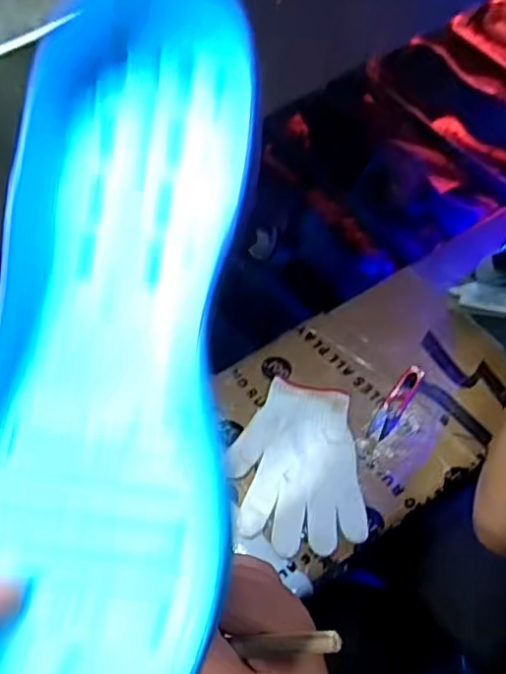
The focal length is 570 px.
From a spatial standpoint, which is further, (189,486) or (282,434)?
(282,434)

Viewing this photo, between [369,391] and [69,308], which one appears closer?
[69,308]

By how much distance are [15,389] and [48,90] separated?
9.0 cm

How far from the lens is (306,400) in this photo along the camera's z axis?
2.178 feet

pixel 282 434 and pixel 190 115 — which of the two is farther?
pixel 282 434

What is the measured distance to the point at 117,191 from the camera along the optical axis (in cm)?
19.8

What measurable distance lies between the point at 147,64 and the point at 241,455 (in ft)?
1.50

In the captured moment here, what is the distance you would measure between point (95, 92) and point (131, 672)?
0.603ft

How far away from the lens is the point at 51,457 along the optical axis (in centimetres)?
17.9

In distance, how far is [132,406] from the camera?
185 millimetres

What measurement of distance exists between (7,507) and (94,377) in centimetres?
5.2

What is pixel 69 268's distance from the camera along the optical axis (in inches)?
7.45

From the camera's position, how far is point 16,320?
0.18 m

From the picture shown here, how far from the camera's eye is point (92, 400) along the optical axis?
185 mm

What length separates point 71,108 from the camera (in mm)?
198

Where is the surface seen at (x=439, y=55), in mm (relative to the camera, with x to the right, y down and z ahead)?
(294, -449, 1228)

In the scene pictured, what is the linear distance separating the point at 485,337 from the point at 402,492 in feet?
0.80

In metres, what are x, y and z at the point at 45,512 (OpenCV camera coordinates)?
(-0.068, 0.057, 0.172)

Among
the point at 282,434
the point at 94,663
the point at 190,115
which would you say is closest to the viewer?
the point at 94,663

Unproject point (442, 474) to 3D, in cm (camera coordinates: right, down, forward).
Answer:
(19.4, 15.3, 63.4)

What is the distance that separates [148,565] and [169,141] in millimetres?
136

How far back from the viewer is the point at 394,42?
1.487 ft

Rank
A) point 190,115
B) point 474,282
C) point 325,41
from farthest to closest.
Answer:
point 474,282 → point 325,41 → point 190,115
